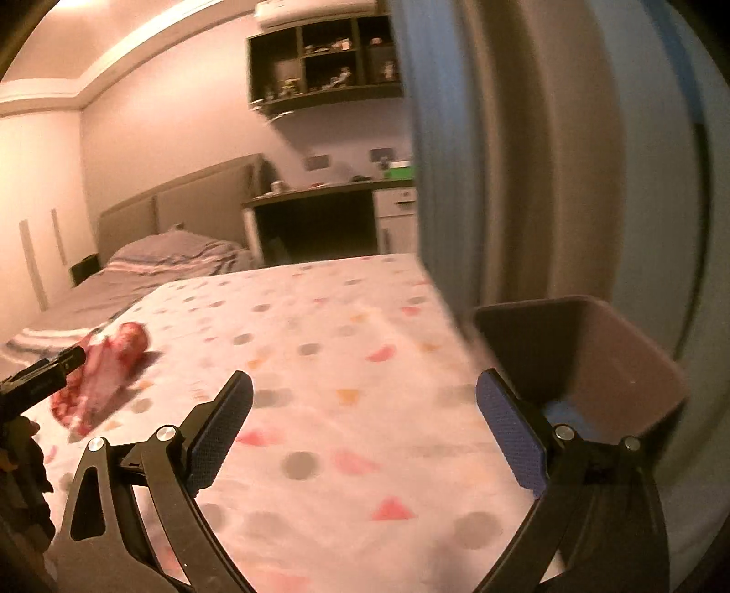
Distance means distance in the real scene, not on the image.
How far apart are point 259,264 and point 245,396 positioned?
1.56 meters

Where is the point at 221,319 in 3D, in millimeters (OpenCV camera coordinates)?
(-259, 40, 473)

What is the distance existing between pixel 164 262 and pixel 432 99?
5.563 feet

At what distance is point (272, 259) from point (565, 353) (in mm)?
1603

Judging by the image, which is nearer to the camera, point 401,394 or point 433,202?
point 401,394

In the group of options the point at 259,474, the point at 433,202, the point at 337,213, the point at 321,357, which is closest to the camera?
the point at 259,474

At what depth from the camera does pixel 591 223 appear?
294 mm

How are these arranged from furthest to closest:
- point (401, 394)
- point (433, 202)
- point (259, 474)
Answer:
1. point (433, 202)
2. point (401, 394)
3. point (259, 474)

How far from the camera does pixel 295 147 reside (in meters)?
1.78

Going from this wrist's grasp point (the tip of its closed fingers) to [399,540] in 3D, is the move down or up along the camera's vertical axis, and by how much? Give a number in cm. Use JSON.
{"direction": "down", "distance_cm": 12.7}

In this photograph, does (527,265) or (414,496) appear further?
(527,265)

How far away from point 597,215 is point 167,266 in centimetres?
192.1

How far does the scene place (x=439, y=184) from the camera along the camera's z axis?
0.88 metres

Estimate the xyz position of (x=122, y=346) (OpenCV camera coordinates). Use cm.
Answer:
(-36.8, 7.4, 31.1)

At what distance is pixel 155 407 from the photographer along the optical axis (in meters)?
0.27

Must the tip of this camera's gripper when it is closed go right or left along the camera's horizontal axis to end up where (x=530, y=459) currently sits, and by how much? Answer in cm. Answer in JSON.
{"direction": "right", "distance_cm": 4.8}

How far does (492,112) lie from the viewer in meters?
0.36

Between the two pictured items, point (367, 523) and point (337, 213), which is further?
point (337, 213)

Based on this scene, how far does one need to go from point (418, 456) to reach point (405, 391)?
0.266 ft

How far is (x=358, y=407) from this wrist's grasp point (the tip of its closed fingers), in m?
0.15

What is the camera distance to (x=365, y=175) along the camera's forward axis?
1.89 metres

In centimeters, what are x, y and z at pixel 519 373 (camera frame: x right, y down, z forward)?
(22.5, 10.9, 35.3)

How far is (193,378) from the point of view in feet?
1.04

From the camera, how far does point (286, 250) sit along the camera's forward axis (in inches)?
70.54

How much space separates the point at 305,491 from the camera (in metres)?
0.18

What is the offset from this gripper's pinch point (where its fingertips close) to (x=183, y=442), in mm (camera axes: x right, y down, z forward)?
(-54, 6, -67)

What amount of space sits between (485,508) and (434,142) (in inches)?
38.78
